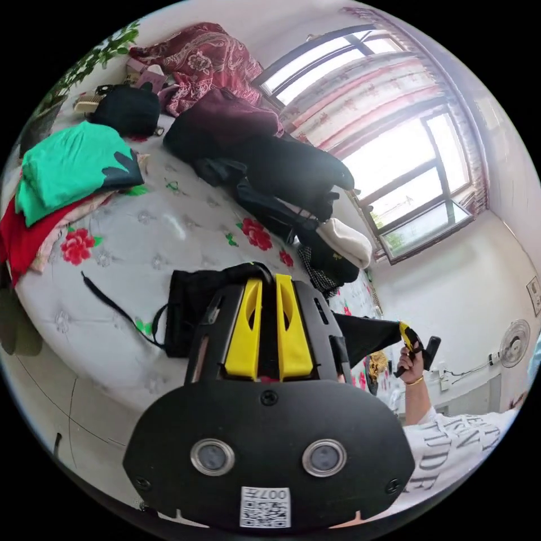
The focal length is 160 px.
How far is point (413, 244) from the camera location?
1817mm

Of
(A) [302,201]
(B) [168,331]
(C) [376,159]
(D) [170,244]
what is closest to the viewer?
(B) [168,331]

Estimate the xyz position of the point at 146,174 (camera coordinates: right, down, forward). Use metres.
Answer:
(-0.394, -0.315, 0.343)

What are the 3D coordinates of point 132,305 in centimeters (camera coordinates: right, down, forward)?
(-27.2, 5.8, 23.3)

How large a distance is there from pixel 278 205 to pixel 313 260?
1.043 feet

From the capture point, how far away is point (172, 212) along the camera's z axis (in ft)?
1.25

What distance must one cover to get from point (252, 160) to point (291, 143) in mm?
152

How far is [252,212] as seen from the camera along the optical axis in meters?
0.66

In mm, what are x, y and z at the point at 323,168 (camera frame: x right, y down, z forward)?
(174, -363, 454)

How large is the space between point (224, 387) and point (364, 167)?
8.451 feet

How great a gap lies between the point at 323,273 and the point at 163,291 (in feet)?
2.29

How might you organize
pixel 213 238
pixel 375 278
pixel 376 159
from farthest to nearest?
pixel 375 278, pixel 376 159, pixel 213 238

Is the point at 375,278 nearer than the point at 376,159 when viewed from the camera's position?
No

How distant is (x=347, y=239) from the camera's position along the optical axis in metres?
0.65

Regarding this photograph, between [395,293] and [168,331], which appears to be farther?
[395,293]

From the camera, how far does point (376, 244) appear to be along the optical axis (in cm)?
214.2

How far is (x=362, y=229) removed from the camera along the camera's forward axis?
1.99 metres

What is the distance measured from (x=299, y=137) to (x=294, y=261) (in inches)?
61.64

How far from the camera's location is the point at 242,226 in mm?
588

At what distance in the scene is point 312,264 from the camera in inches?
30.54

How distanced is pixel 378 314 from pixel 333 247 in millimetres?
1937

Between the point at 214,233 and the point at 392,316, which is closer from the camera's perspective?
the point at 214,233

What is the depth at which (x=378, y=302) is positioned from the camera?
2172 mm
